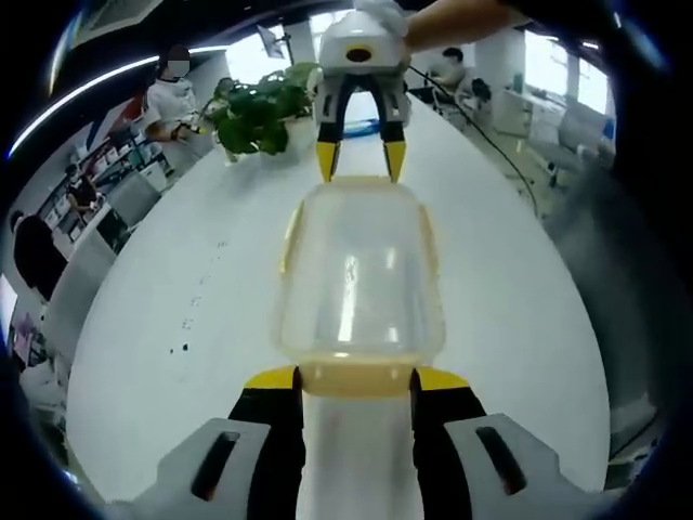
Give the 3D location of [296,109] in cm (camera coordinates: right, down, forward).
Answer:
(-15.3, -39.8, 50.3)

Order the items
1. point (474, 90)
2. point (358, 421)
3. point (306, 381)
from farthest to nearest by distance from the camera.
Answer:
1. point (474, 90)
2. point (358, 421)
3. point (306, 381)

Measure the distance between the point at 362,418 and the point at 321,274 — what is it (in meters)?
0.15

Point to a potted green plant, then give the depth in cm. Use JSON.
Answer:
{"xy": [258, 112], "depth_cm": 43.0}

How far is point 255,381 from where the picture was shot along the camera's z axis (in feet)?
0.28

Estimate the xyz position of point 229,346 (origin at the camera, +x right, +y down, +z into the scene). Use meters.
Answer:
(-0.159, 0.110, 0.247)

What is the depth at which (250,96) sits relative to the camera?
40.3 cm

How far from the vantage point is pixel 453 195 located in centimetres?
39.0

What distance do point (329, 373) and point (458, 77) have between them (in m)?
3.31

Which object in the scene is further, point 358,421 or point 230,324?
point 230,324

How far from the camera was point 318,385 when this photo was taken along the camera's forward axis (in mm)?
102

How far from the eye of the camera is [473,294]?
0.833ft

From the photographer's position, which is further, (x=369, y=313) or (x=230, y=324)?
(x=230, y=324)

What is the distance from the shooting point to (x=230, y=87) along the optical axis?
41.7cm

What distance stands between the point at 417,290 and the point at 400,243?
54mm

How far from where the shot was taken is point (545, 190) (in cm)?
158.0

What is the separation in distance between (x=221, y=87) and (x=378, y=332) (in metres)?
0.70

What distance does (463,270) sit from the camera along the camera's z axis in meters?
0.28

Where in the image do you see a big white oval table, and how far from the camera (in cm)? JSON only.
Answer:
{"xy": [162, 293], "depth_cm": 32.5}
